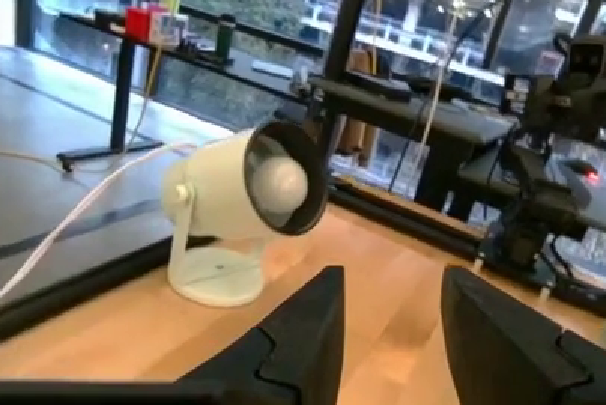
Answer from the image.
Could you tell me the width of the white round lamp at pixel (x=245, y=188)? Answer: about 0.149m
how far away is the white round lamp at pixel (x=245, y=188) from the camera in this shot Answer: about 0.426m
